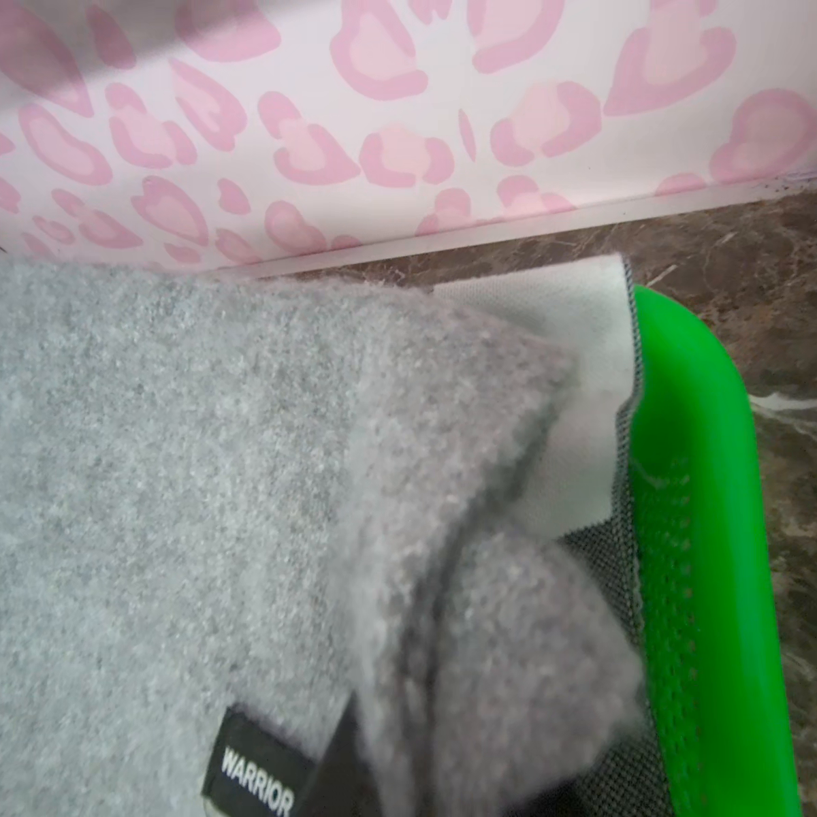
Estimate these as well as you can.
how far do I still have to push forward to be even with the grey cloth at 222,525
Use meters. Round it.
0.05m

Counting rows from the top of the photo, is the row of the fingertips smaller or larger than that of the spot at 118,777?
Smaller

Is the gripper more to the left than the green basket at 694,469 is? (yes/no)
Yes

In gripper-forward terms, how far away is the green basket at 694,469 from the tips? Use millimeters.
70mm

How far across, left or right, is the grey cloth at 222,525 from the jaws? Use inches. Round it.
Left 3in

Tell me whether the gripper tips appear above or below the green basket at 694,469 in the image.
Below

